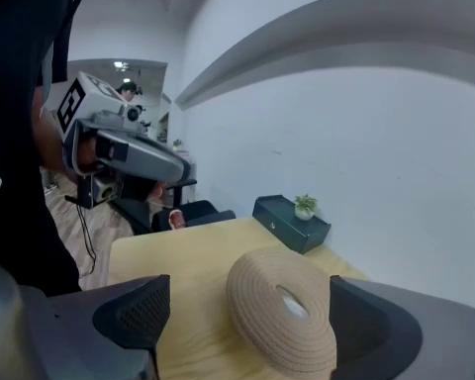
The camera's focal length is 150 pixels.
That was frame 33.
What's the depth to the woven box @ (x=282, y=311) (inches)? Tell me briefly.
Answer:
The woven box @ (x=282, y=311) is at a depth of 6.5 in.
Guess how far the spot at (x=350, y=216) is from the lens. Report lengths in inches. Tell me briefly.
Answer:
The scene depth at the spot at (x=350, y=216) is 14.6 in.
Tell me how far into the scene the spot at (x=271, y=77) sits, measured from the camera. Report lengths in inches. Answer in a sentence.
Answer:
Along the camera's viewing axis, the spot at (x=271, y=77) is 23.2 in out.
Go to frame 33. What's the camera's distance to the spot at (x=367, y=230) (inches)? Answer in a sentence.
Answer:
The spot at (x=367, y=230) has a depth from the camera of 12.7 in.
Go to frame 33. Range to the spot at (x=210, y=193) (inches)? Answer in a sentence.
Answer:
Relative to the camera, the spot at (x=210, y=193) sits at a depth of 48.6 in.
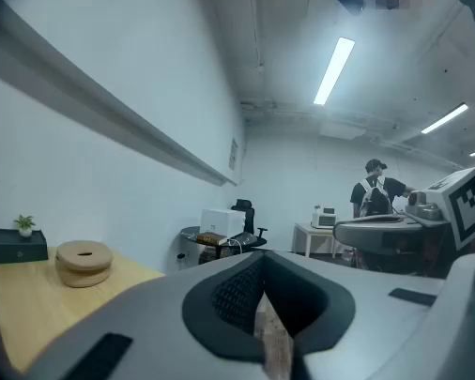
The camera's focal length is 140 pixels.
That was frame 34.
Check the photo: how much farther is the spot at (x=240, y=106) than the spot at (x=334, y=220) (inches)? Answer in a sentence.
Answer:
The spot at (x=240, y=106) is farther from the camera than the spot at (x=334, y=220) by 27.8 in.
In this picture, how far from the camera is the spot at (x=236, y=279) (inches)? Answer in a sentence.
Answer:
The camera's distance to the spot at (x=236, y=279) comes out to 3.0 in.
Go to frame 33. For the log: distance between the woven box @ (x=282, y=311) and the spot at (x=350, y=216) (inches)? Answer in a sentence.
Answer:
The woven box @ (x=282, y=311) and the spot at (x=350, y=216) sit about 14.1 in from each other.
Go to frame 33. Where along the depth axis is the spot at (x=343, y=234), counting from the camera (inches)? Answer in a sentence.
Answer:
The camera's distance to the spot at (x=343, y=234) comes out to 15.3 in.
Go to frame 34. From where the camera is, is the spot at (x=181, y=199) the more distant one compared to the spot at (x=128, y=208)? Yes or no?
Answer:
Yes
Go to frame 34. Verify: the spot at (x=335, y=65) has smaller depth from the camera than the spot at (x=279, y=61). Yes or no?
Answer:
Yes
